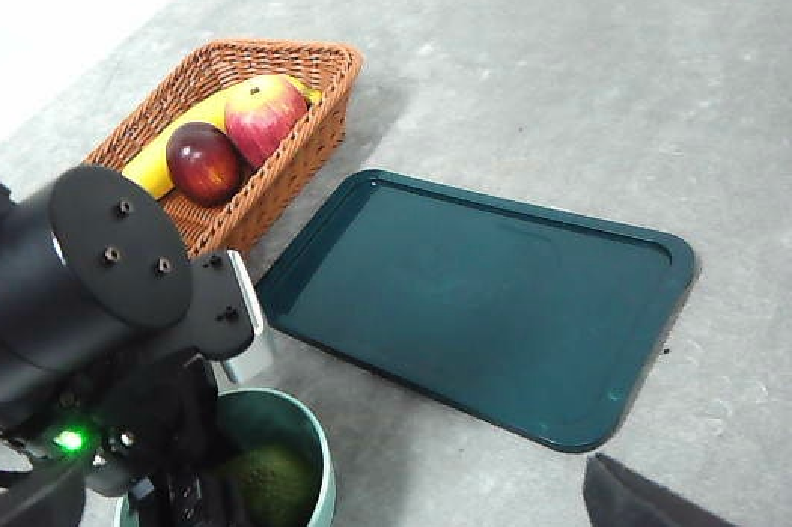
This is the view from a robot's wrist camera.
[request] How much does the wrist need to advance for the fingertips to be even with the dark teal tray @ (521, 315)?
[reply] 29.1 cm.
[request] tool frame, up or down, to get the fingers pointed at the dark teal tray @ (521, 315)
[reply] Down.
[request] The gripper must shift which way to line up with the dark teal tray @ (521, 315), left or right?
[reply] Right.
